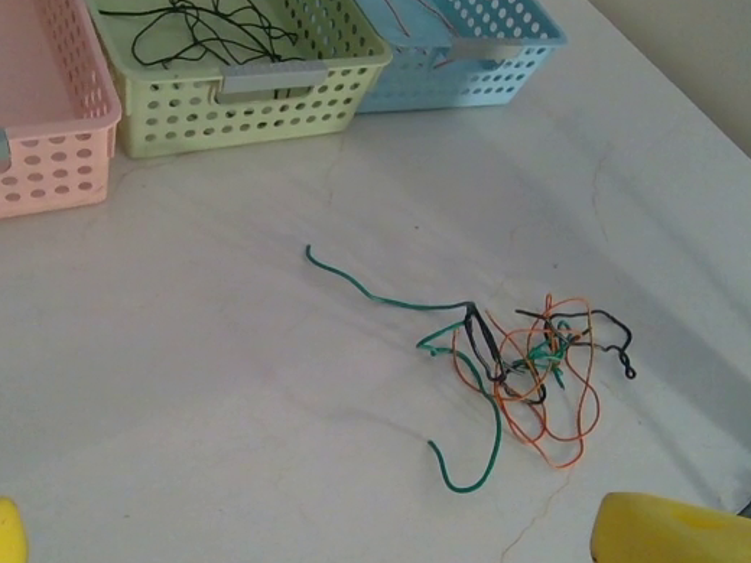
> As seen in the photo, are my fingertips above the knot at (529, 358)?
No.
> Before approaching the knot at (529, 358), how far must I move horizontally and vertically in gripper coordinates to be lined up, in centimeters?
It's 16.6 centimeters right and 13.9 centimeters down in the gripper's frame.
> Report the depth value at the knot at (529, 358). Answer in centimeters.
Around 41.7 centimeters.
